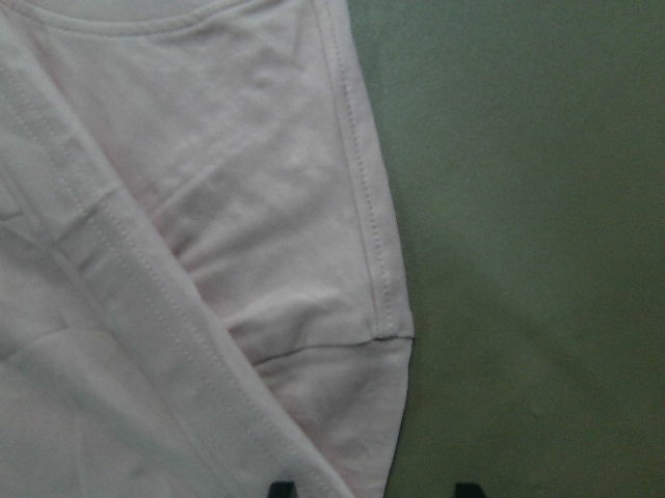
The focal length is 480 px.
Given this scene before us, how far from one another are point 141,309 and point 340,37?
11.0cm

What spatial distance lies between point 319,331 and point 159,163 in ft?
0.253

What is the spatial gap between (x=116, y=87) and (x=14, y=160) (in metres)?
0.041

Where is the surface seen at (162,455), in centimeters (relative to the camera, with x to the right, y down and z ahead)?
(-5.4, 6.6, 15.1)

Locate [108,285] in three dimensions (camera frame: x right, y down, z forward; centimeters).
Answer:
(-7.2, 1.2, 15.3)

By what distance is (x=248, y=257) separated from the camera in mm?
157

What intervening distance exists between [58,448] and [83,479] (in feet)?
0.042

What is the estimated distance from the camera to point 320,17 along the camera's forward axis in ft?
0.533

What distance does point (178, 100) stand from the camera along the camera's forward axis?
0.530 feet

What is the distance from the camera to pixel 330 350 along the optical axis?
0.154 metres

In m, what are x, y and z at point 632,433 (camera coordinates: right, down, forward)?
(0.095, 0.059, 0.153)

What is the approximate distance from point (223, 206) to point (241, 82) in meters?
0.043

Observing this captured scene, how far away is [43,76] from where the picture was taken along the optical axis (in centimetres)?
15.9

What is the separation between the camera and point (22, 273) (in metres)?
0.156

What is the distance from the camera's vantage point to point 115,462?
152 mm

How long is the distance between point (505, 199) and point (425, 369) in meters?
0.062

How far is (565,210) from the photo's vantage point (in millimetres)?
157

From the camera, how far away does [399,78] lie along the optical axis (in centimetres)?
16.1
